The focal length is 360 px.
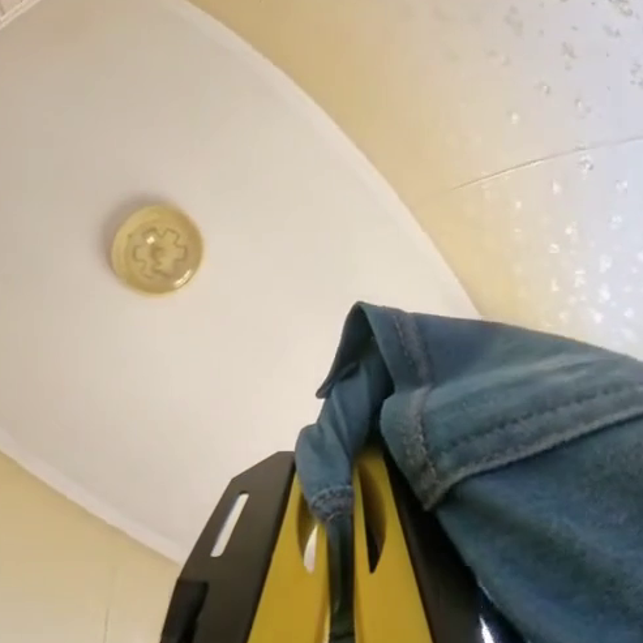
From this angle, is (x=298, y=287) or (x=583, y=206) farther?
(x=298, y=287)

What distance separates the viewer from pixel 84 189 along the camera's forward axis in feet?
4.459

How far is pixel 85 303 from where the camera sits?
1.401 metres

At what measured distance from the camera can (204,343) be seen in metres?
1.617

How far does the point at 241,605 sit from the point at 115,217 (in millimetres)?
1694

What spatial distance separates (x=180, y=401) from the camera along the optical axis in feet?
5.228

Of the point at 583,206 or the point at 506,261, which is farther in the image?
the point at 506,261

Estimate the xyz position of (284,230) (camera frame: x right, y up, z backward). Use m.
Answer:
(-0.167, 0.432, -1.731)

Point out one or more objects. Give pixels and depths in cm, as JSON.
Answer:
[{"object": "ceiling lamp", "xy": [158, 249], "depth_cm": 149.3}]

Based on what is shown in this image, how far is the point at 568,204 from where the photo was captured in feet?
4.119

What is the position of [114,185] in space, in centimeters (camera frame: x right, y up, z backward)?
(-84.9, 62.9, -140.9)

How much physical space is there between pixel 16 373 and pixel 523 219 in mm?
2309

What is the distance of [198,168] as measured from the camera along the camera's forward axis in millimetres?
1546

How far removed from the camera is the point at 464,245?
1923mm

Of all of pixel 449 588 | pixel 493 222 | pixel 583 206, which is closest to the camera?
pixel 449 588

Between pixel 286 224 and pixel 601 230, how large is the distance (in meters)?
1.333

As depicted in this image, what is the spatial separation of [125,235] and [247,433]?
1.086m

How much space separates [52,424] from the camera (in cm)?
136.6
